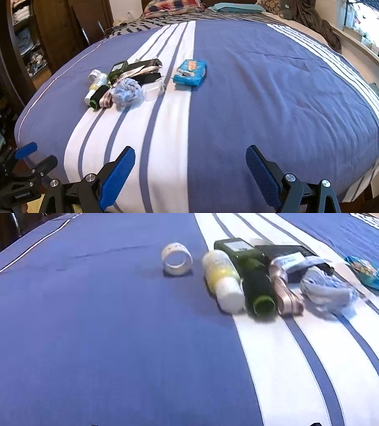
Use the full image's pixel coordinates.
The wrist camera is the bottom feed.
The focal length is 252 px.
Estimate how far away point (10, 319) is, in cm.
21.8
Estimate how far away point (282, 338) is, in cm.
18.7
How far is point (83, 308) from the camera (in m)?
0.226
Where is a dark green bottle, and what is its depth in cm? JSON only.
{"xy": [253, 278], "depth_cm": 21.8}
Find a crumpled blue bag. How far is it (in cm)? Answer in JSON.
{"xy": [328, 291], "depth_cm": 19.2}
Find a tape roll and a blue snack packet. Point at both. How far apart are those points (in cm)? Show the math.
Tape roll: at (176, 260), depth ≈ 25.9 cm
Blue snack packet: at (372, 275), depth ≈ 23.9 cm
Gap in the image plane ≈ 22.9 cm
Depth gap = 25.9 - 23.9 = 2.0 cm
Total distance = √(gap in the image plane² + depth gap²) = √(22.9² + 2.0²) = 23.0 cm
